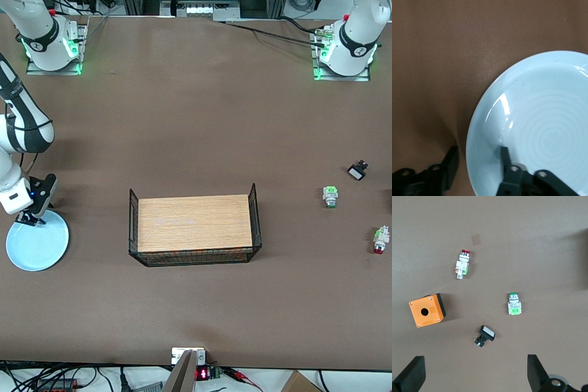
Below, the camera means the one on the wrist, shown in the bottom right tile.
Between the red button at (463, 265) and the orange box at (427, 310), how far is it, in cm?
16.1cm or so.

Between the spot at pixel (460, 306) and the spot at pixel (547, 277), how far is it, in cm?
28.0cm or so.

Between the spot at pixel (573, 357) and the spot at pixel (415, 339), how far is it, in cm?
51.5cm or so.

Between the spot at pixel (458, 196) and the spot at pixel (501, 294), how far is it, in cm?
30.9cm or so.

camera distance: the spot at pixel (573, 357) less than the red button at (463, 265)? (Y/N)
N.

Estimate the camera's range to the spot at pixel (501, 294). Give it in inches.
Approximately 20.9in.

